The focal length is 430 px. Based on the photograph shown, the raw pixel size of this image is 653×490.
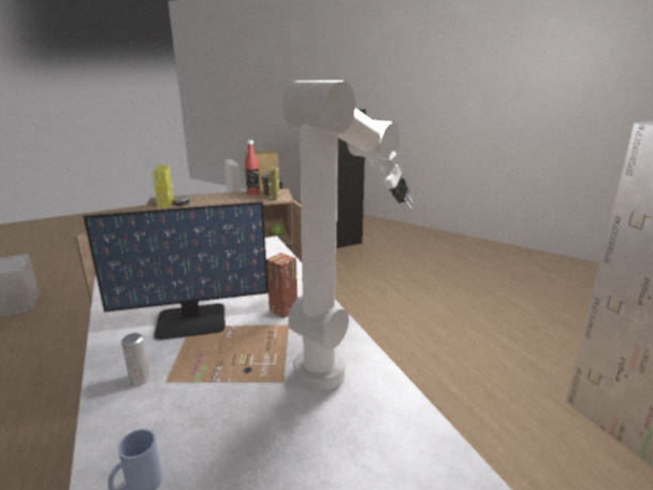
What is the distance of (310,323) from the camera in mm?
1053

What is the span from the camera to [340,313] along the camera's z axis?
1.071 m

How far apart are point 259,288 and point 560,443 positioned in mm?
1644

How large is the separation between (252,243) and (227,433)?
1.822 feet

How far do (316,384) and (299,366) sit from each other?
70 millimetres

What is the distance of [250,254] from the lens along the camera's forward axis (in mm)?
1339

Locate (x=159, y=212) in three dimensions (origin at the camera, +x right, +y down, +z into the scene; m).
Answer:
(-0.494, -0.094, 1.218)

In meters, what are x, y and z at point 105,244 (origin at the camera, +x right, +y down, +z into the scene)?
(-0.654, 0.001, 1.216)

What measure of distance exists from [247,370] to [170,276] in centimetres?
38.6

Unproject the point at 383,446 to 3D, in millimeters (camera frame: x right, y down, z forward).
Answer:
(122, 440, 963)

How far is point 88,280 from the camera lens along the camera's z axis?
6.228 feet

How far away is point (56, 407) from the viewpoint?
7.186 feet

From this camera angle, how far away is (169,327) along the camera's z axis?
134.0 centimetres

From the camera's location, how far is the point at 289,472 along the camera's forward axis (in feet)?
2.946

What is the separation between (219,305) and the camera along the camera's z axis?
1.459m

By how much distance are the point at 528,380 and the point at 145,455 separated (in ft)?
7.266

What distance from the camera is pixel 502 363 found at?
2.577 metres

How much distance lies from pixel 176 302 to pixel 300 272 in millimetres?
531
